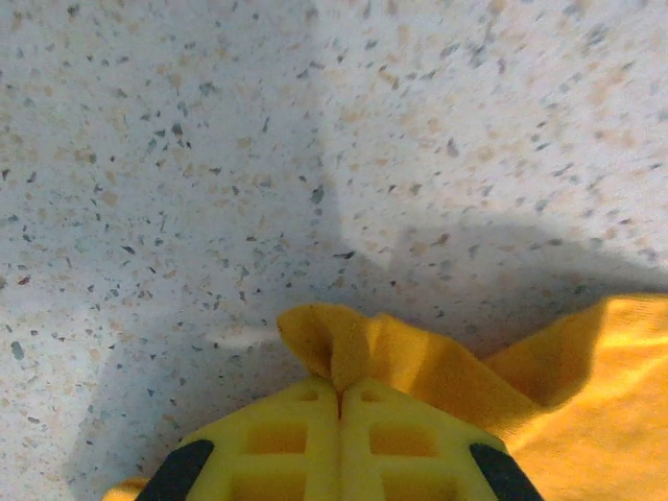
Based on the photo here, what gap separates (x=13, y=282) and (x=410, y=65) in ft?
0.38

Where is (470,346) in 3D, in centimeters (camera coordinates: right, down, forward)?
(3.6, 2.5, 10.7)

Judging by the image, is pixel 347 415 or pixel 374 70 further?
pixel 374 70

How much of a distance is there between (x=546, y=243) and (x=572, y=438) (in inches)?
2.20

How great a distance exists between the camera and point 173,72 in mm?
94

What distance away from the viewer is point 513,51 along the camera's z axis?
0.295 feet

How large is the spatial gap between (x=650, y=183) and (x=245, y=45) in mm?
100

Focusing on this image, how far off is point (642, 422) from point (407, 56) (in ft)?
0.37

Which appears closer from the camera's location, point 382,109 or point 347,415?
point 347,415

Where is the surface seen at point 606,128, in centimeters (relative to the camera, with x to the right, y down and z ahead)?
(6.3, -2.8, 9.3)

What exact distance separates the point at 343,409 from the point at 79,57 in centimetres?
9.8

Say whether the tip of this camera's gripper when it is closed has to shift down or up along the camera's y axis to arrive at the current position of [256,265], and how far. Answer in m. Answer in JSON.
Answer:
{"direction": "up", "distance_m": 0.030}

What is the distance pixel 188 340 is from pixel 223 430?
49mm

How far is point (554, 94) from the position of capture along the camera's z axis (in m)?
0.09

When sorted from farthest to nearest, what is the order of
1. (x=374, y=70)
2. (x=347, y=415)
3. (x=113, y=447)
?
1. (x=113, y=447)
2. (x=374, y=70)
3. (x=347, y=415)

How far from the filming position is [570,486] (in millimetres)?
114

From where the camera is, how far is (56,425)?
0.12 m

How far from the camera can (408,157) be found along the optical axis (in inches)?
3.78

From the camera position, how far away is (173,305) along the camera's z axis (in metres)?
0.11

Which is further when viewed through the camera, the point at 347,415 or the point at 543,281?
the point at 543,281

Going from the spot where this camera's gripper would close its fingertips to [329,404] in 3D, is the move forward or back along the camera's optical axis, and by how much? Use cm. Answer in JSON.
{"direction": "back", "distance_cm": 1.8}

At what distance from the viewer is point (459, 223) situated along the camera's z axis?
0.10 meters

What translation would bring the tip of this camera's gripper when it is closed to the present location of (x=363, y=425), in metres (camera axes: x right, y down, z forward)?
(0.004, -0.005, -0.025)

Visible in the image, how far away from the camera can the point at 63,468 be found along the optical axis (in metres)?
0.12

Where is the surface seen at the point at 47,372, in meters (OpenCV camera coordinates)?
(-0.081, 0.035, 0.114)

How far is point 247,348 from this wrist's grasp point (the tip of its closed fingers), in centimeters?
3.1

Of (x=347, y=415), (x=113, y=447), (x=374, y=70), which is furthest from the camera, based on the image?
(x=113, y=447)
